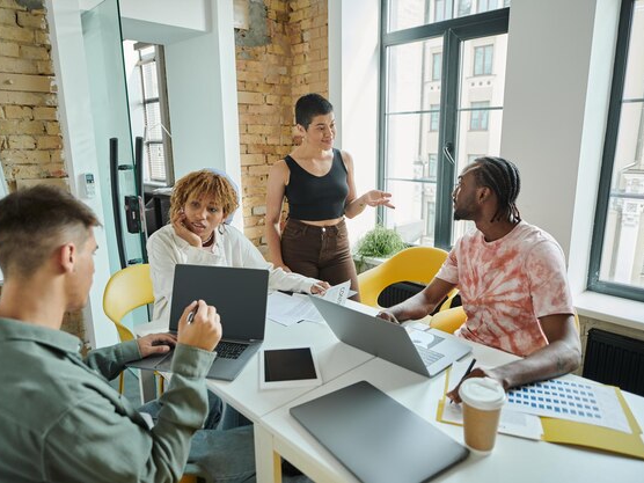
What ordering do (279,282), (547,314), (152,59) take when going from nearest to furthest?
(547,314), (279,282), (152,59)

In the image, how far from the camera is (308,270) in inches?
101

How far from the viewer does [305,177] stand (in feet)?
8.11

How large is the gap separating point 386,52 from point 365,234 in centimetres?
140

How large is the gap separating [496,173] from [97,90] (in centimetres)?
230

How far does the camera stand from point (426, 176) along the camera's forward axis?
11.4 feet

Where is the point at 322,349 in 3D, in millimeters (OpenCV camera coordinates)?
(1, 355, 1531)

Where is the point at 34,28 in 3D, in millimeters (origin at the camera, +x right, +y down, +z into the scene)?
(-1603, -1186, 2548)

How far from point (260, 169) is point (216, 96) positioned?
2.20 ft

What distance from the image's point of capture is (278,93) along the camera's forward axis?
3803 mm

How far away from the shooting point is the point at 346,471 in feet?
3.14

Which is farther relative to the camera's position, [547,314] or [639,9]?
[639,9]

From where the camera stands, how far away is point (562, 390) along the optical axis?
48.1 inches

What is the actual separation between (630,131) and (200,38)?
9.22 feet

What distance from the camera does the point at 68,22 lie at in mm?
2574

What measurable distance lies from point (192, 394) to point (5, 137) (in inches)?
90.0

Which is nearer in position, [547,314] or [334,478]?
[334,478]

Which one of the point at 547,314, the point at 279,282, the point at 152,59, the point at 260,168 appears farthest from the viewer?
the point at 152,59

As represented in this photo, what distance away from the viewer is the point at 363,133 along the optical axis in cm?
361

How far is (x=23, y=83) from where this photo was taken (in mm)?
2549

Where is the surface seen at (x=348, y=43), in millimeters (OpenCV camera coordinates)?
(187, -1427, 3356)

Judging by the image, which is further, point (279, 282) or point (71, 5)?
point (71, 5)

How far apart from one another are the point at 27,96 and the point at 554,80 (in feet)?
9.28
